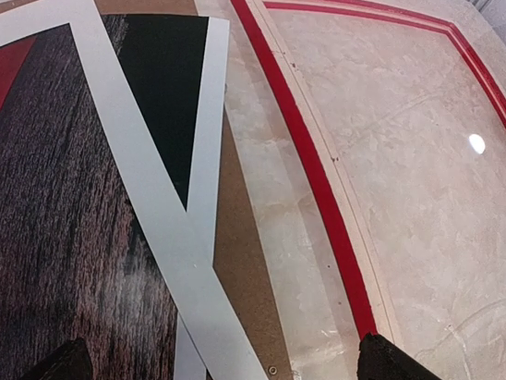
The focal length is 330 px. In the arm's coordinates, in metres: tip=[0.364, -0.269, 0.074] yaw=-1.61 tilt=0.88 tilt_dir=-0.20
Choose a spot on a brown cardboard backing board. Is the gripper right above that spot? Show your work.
Brown cardboard backing board: at (239, 260)
Where the gripper would land: (199, 350)
Offset right in the picture ≈ 0.022 m
Offset up in the picture ≈ 0.047 m
Picture right, in the arm's axes = (cos(yaw), sin(yaw)) = (cos(-1.61), sin(-1.61)) = (-0.039, -0.999)
Picture up, in the arm's axes = (-sin(yaw), cos(yaw)) = (0.999, -0.039)
Move = offset right * picture right + offset up * picture up = 0.022 * (-0.039, -0.999) + 0.047 * (0.999, -0.039) = (0.046, -0.024) m
Target = tip + move = (0.364, -0.269) + (0.046, -0.024) = (0.410, -0.293) m
Distance to move = sqrt(0.046^2 + (-0.024)^2) = 0.052 m
Lined up (within 0.02 m)? 0.052 >= 0.02, so no
